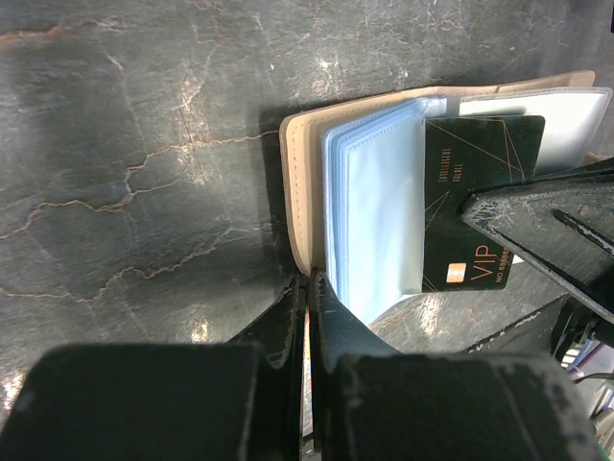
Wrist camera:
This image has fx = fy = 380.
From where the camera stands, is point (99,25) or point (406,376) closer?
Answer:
point (406,376)
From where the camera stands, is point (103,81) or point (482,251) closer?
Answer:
point (103,81)
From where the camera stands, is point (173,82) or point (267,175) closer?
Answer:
point (173,82)
